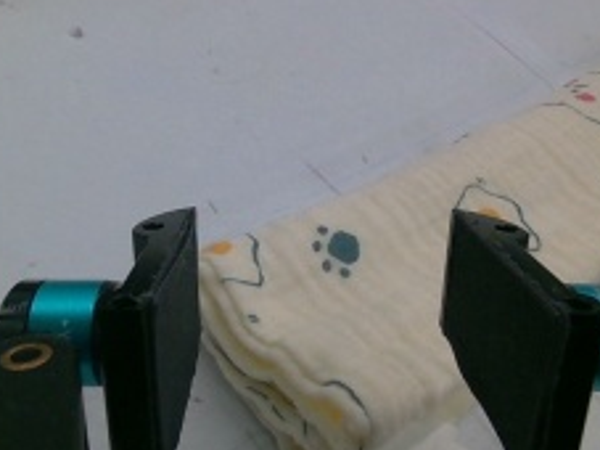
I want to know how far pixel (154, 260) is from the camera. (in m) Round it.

About 0.08 m

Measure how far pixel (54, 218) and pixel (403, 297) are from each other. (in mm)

About 109 mm

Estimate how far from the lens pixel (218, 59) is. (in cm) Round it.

About 24 cm

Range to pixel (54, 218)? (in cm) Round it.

About 18 cm

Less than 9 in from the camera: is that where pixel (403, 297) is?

Yes

